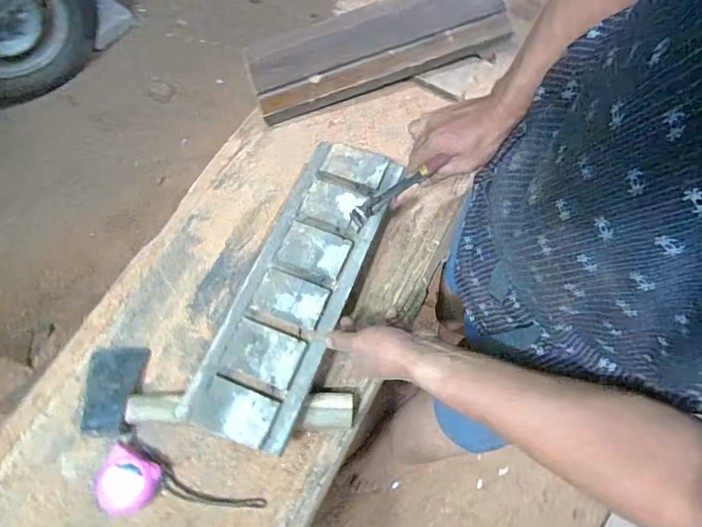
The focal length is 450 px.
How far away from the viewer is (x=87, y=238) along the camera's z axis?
1.67 m

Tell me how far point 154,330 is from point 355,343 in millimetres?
321

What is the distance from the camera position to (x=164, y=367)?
0.62 metres

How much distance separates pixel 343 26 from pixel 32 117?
57.88 inches

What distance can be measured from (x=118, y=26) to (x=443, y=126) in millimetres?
1766

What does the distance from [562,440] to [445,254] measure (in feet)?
1.25

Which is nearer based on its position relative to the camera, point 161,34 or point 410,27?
point 410,27

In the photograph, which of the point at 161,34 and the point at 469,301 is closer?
the point at 469,301

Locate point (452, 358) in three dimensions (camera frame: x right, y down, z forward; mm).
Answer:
(98, 92, 432)

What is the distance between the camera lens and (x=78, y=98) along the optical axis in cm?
172.7

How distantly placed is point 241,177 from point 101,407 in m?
0.38

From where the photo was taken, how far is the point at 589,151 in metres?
0.28

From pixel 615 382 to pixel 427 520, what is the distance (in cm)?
94.2

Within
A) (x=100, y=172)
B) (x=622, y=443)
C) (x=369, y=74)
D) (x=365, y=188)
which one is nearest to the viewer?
(x=622, y=443)

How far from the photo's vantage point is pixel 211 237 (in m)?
0.69

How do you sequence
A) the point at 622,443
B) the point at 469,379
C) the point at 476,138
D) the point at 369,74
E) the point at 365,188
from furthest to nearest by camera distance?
the point at 369,74 → the point at 365,188 → the point at 476,138 → the point at 469,379 → the point at 622,443

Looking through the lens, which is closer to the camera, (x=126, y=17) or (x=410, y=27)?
(x=410, y=27)

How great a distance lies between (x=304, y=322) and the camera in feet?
1.90

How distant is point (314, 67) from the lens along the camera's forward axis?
73.5 cm

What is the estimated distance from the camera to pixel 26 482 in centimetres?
58.0

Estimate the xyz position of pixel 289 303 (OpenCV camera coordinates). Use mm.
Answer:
(-79, 52, 587)

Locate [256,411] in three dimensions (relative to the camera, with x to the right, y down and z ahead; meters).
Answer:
(-0.110, 0.173, 0.531)

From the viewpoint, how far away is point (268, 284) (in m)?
0.60
